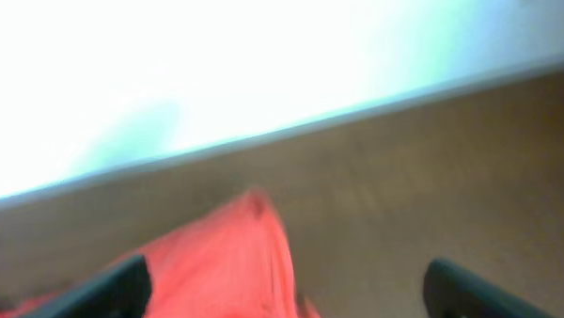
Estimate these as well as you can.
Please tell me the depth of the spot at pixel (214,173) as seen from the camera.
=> 42.6 cm, roughly.
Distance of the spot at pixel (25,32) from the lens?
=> The camera is 27.1 cm from the spot at pixel (25,32).
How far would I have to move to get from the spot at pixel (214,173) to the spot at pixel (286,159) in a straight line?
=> Roughly 10.1 cm in a straight line.
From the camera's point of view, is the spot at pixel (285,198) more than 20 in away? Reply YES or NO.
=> NO.
